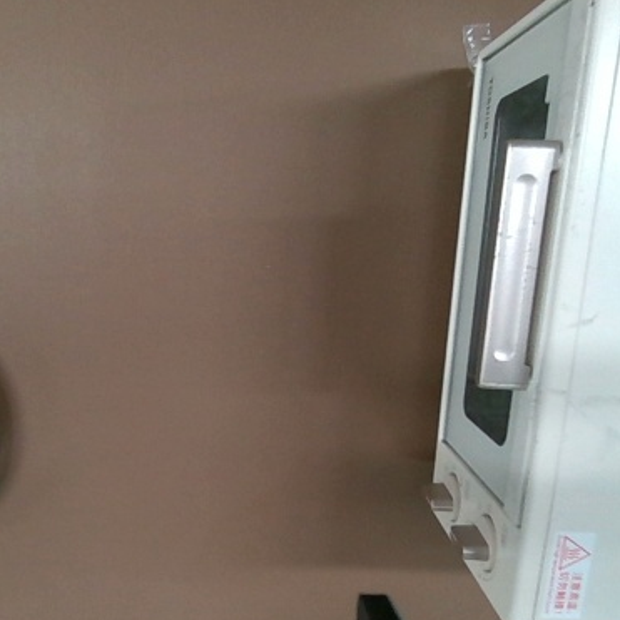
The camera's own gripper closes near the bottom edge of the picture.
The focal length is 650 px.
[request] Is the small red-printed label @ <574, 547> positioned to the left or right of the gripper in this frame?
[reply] Right
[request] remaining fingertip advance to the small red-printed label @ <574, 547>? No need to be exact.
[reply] Approx. 0.20 m
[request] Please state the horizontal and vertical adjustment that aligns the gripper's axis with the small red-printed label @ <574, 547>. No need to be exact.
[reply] 0.21 m to the right, then 0.07 m down
